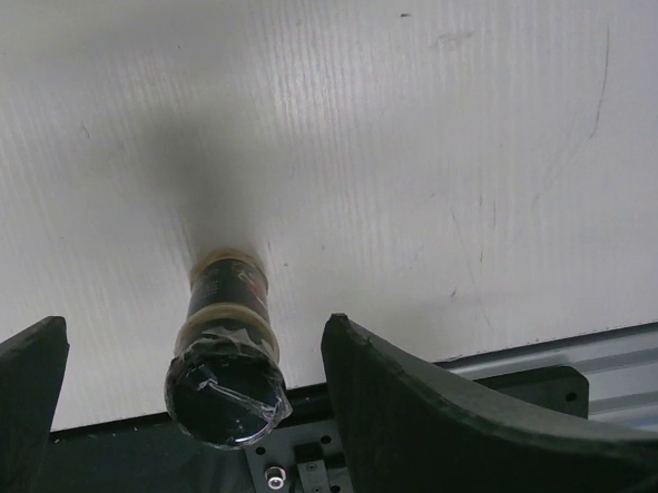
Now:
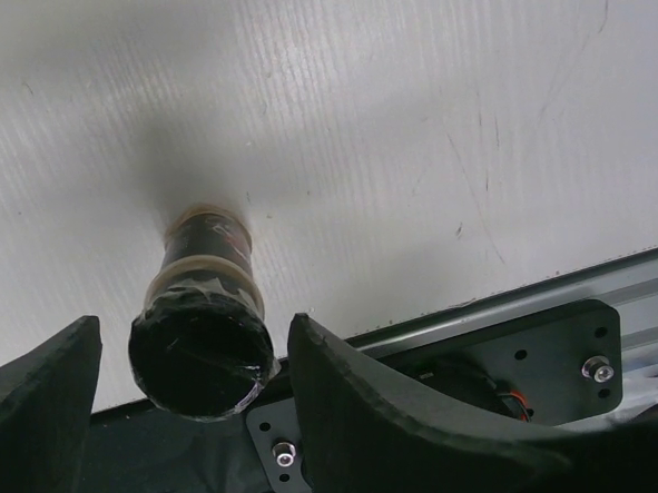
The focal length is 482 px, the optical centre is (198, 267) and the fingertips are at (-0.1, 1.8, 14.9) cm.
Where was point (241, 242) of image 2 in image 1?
[261, 289]
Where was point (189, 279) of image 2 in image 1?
[221, 328]
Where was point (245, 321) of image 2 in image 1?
[267, 370]
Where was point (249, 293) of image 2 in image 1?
[270, 343]
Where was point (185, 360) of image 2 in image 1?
[213, 397]
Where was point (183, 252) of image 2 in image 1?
[212, 297]
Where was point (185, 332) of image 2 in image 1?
[216, 375]
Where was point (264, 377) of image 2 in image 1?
[277, 417]
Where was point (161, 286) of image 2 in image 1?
[194, 329]
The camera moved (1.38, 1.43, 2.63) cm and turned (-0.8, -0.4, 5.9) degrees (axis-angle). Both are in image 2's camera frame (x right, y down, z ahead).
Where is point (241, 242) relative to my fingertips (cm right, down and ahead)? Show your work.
Same point in image 1: (261, 289)
Lens distortion: small
With the camera's turn undone = (261, 289) rotated by (0.8, 0.4, -5.9) degrees = (266, 276)
Shift in y = 276 - 242 = 34 px
Pixels from centre = 276 - 267 = 9 px
Depth = (focal length * move down - pixels from centre * move ahead) / shift = (482 * 1.43 - 9 * 2.63) / 34 = (689.26 - 23.67) / 34 = 665.59 / 34 = 19.6 cm
Right of the camera = (x - centre x) * depth / focal length = (241 - 198) * 19.6 / 482 = 1.7 cm
Down from the camera = (y - centre y) * depth / focal length = (242 - 267) * 19.6 / 482 = -1.0 cm
From the fingertips = (right, down, depth) - fingertips = (1.7, -1.0, 19.6) - (-0.1, 1.8, 14.9) = (1.8, -2.8, 4.7) cm
Would closing now pinch that exact spot? no
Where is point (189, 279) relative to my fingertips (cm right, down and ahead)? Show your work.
Same point in image 1: (221, 328)
Lens distortion: small
With the camera's turn undone = (221, 328) rotated by (0.8, 0.4, -5.9) degrees = (230, 318)
Shift in x = 230 - 189 = 41 px
Pixels from centre = 230 - 198 = 32 px
Depth = (focal length * move right - pixels from centre * move ahead) / shift = (482 * 1.38 - 32 * 2.63) / 41 = (665.16 - 84.16) / 41 = 581 / 41 = 14.2 cm
Right of the camera = (x - centre x) * depth / focal length = (189 - 198) * 14.2 / 482 = -0.3 cm
Down from the camera = (y - centre y) * depth / focal length = (279 - 267) * 14.2 / 482 = 0.4 cm
From the fingertips = (right, down, depth) - fingertips = (-0.3, 0.4, 14.2) - (-0.1, 1.8, 14.9) = (-0.2, -1.4, -0.7) cm
Would closing now pinch that exact spot? maybe
